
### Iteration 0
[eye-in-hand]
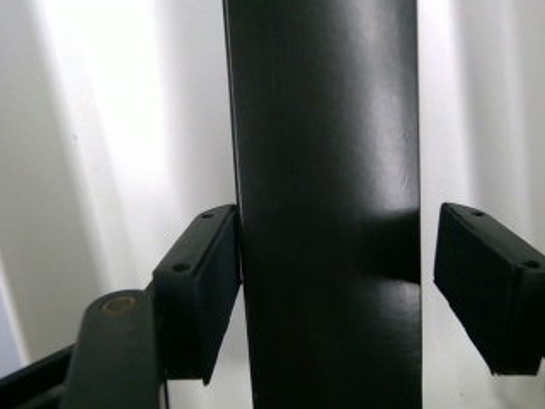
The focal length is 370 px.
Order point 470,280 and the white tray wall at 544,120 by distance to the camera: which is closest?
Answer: Point 470,280

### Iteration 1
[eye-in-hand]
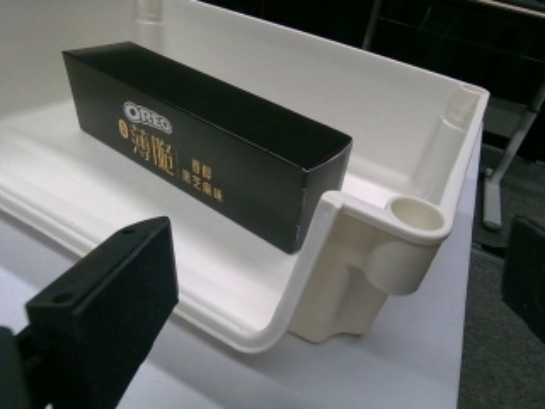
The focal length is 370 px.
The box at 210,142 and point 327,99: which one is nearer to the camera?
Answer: The box at 210,142
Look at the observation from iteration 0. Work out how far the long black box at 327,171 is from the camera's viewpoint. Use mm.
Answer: 85 mm
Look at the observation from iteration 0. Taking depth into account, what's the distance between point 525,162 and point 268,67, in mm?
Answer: 130 mm
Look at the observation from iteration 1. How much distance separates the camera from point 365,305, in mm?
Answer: 144 mm
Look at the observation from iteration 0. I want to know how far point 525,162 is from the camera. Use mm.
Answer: 152 mm
